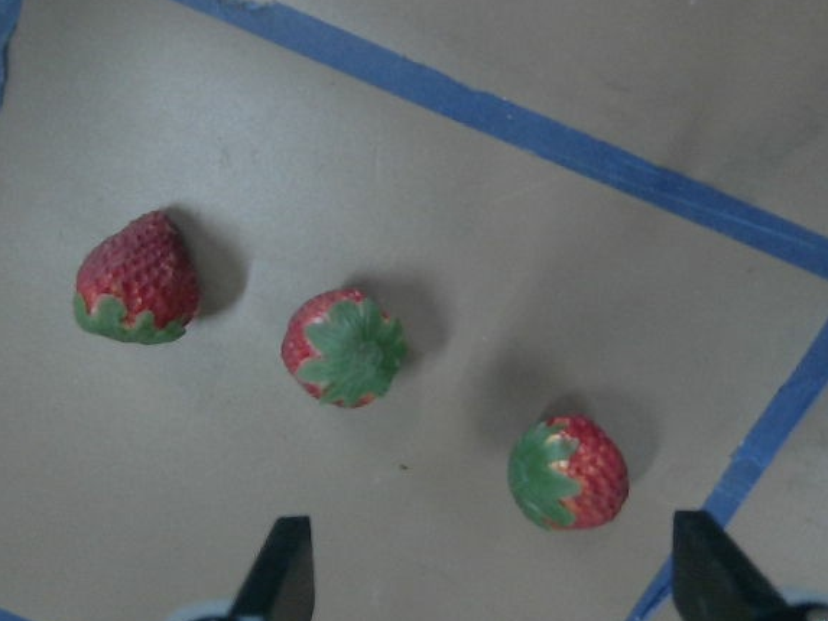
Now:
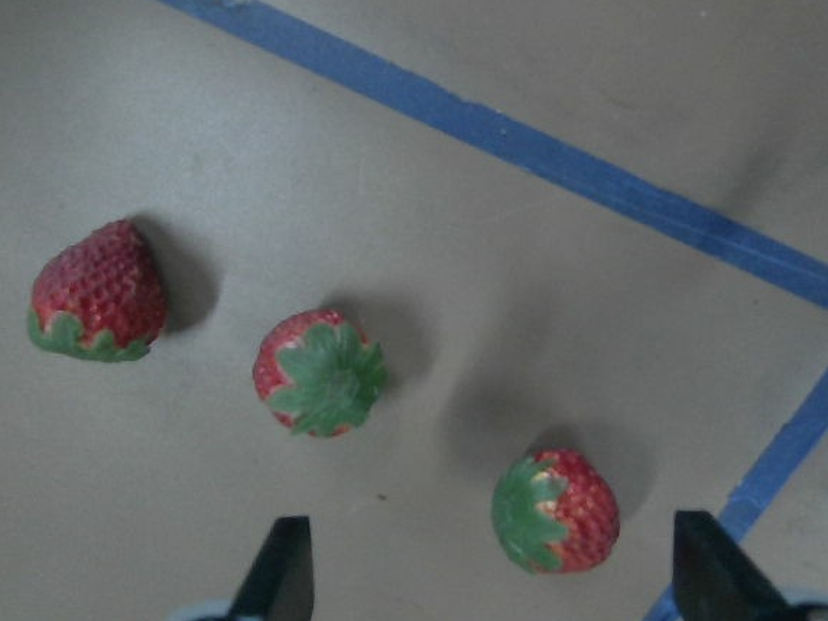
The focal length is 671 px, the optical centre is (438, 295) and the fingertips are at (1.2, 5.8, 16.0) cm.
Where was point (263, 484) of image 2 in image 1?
[292, 457]
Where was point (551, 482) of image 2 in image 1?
[563, 443]
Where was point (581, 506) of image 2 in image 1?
[592, 464]
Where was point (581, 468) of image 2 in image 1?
[591, 431]
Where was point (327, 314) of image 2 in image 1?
[349, 292]
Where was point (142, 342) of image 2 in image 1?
[178, 324]
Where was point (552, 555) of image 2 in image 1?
[566, 510]
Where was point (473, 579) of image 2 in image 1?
[492, 542]
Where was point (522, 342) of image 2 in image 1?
[532, 316]
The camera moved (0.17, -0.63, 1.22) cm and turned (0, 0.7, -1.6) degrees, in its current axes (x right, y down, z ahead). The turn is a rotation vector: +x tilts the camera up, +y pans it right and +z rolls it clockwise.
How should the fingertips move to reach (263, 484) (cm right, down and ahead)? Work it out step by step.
In image 1: (292, 457)
Lens distortion: small
With the camera's turn undone = (292, 457) rotated by (0, -0.7, 1.6) degrees = (279, 453)
Disparity in y = 453 - 484 = -31 px
Pixels from centre = 453 - 295 = 158 px
Depth = (focal length * move down - pixels from centre * move ahead) / disparity = (671 * (-0.63) - 158 * 1.22) / (-31) = (-422.73 - 192.76) / (-31) = -615.49 / (-31) = 19.9 cm
Right of the camera = (x - centre x) * depth / focal length = (263 - 438) * 19.9 / 671 = -5.2 cm
Down from the camera = (y - centre y) * depth / focal length = (484 - 295) * 19.9 / 671 = 5.6 cm
Offset = (right, down, depth) - fingertips = (-5.2, 5.6, 19.9) - (1.2, 5.8, 16.0) = (-6.4, -0.2, 3.9) cm
Between the fingers? no
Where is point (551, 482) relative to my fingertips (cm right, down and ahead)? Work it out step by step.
In image 1: (563, 443)
Lens distortion: small
With the camera's turn undone = (563, 443) rotated by (0, -0.7, 1.6) degrees = (550, 446)
Disparity in y = 446 - 482 = -36 px
Pixels from centre = 446 - 295 = 151 px
Depth = (focal length * move down - pixels from centre * move ahead) / disparity = (671 * (-0.63) - 151 * 1.22) / (-36) = (-422.73 - 184.22) / (-36) = -606.95 / (-36) = 16.9 cm
Right of the camera = (x - centre x) * depth / focal length = (551 - 438) * 16.9 / 671 = 2.8 cm
Down from the camera = (y - centre y) * depth / focal length = (482 - 295) * 16.9 / 671 = 4.7 cm
Offset = (right, down, depth) - fingertips = (2.8, 4.7, 16.9) - (1.2, 5.8, 16.0) = (1.6, -1.1, 0.9) cm
Between the fingers? maybe
